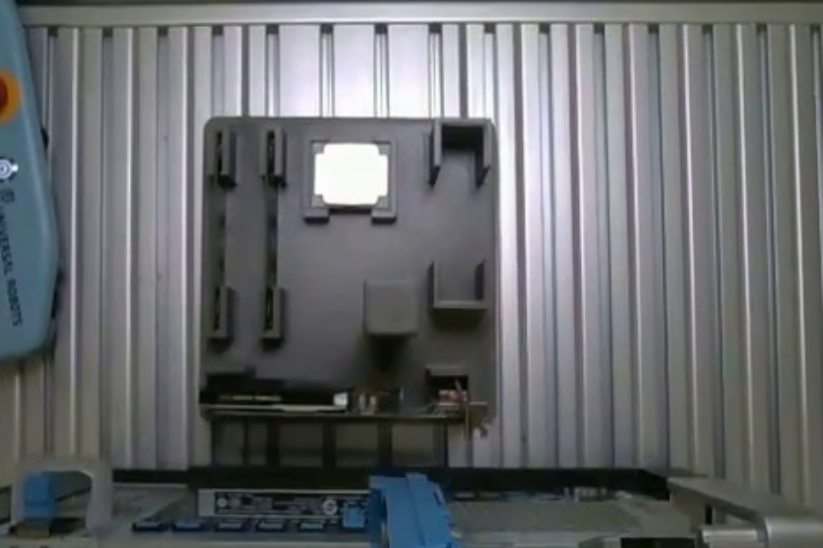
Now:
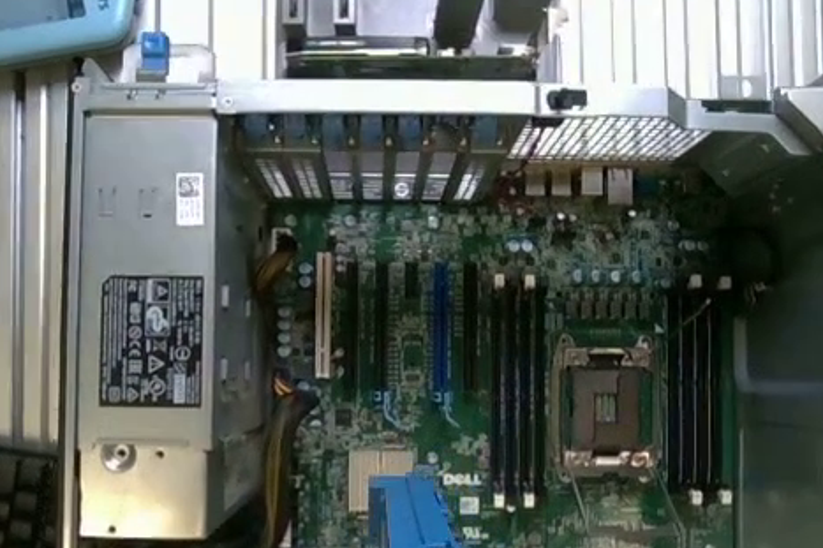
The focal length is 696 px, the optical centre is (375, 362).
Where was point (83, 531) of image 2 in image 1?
out of view
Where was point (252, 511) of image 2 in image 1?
out of view
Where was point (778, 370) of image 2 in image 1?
out of view
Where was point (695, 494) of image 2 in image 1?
out of view
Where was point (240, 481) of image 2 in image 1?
out of view
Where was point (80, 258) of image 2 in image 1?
out of view
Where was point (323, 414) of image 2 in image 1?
out of view
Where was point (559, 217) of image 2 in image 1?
hidden
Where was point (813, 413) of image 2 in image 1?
out of view
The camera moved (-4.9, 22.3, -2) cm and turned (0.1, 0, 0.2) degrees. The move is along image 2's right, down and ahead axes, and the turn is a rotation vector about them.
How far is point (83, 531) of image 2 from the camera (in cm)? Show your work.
Same point in image 1: out of view, so can't triangulate
Depth by eye ≈ 33.8 cm
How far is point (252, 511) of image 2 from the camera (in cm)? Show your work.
Same point in image 1: out of view, so can't triangulate
Depth by eye ≈ 41.9 cm
